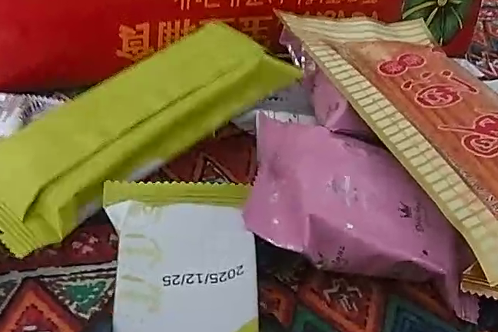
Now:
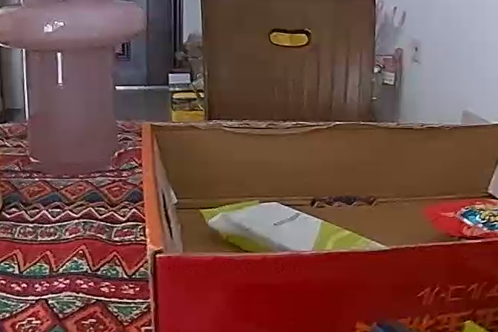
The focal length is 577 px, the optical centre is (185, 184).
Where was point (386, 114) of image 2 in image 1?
out of view
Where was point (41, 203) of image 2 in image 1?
out of view
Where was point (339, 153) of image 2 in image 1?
out of view
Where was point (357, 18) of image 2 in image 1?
out of view
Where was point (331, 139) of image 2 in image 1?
out of view
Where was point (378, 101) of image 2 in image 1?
out of view
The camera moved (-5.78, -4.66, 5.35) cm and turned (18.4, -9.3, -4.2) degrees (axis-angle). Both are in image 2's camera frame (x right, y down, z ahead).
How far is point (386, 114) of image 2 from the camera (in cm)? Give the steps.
In image 1: out of view, so can't triangulate
Depth ≈ 219.4 cm
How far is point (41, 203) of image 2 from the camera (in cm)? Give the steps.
In image 1: out of view, so can't triangulate
Depth ≈ 46.5 cm
